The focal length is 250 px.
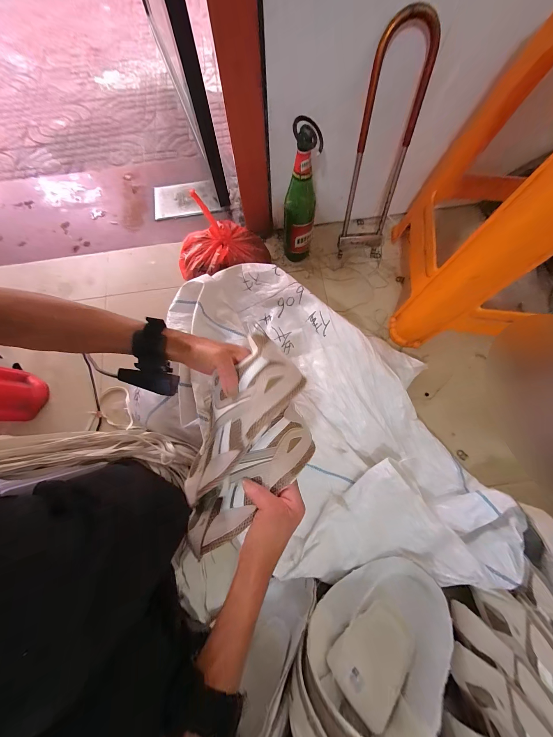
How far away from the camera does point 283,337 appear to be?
52.4 centimetres

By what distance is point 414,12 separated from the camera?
370mm

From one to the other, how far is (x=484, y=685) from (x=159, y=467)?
0.599 meters

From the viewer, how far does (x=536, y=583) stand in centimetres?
40.2

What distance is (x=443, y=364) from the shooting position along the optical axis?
23.59 inches

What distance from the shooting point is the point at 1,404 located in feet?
1.690

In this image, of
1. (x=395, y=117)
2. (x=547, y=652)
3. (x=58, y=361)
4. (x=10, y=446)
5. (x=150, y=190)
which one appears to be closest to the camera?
(x=10, y=446)

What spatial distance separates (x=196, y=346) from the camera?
299mm

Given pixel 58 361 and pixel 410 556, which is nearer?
pixel 410 556

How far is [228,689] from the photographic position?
0.195 metres

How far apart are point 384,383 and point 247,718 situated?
59.5cm

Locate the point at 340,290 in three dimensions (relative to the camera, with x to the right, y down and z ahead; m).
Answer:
(0.171, -0.210, 0.663)

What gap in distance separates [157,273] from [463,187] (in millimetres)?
839

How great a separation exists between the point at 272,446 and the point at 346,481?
27.7cm

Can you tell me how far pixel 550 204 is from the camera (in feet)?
0.985

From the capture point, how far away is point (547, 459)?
1.799 feet

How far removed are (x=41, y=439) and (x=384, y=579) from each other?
606mm

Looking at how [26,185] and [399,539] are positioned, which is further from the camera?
[26,185]

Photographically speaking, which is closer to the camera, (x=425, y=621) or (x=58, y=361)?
(x=425, y=621)

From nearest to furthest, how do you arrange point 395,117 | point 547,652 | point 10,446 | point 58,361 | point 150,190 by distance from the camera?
point 10,446 < point 547,652 < point 395,117 < point 58,361 < point 150,190

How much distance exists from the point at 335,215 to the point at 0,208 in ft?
3.263

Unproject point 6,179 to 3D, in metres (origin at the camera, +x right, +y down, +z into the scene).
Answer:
(-0.848, -0.593, 0.778)

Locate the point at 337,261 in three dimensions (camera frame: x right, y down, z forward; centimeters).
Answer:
(16.6, -29.3, 67.9)
